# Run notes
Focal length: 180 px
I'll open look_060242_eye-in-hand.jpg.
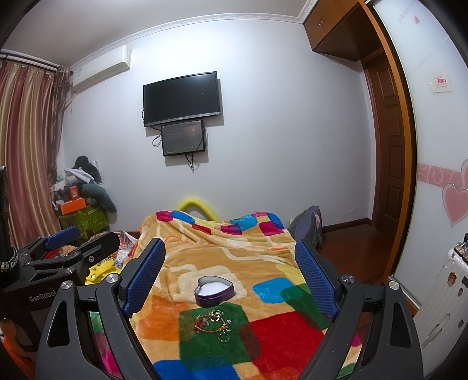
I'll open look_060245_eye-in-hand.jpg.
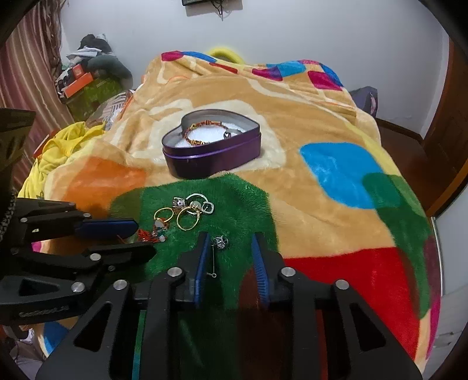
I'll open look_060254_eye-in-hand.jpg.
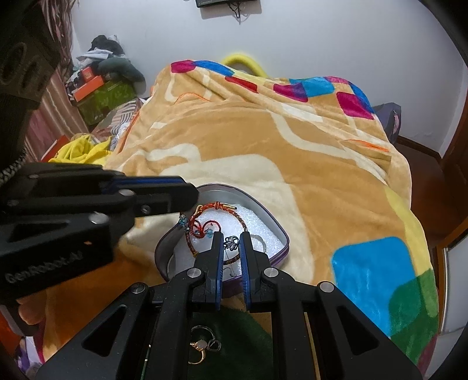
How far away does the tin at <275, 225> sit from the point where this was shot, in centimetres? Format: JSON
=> {"value_cm": 13.5}
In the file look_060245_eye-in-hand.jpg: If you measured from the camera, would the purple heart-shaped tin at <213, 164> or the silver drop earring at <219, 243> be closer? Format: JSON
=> {"value": "silver drop earring"}
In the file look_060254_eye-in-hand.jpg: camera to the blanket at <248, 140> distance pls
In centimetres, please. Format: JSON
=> {"value_cm": 22.9}
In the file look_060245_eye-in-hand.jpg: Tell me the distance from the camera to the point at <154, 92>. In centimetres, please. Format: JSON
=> {"value_cm": 47.2}
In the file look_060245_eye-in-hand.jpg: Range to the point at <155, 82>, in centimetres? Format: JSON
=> {"value_cm": 49.7}
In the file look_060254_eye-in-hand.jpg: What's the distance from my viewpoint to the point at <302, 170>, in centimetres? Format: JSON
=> {"value_cm": 20.1}
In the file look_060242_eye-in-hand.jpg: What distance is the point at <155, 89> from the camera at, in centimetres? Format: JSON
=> {"value_cm": 139.9}
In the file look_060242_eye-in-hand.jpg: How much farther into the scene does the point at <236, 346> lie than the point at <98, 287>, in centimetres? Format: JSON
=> {"value_cm": 17.9}
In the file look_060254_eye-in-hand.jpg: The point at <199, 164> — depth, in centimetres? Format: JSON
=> {"value_cm": 22.9}
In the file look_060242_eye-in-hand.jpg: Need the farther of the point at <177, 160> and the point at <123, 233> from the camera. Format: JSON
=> {"value": "point at <177, 160>"}
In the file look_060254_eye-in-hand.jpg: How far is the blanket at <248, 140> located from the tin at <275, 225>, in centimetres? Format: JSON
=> {"value_cm": 13.3}
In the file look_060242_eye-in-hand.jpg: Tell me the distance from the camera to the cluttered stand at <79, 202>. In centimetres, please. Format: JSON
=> {"value_cm": 126.4}
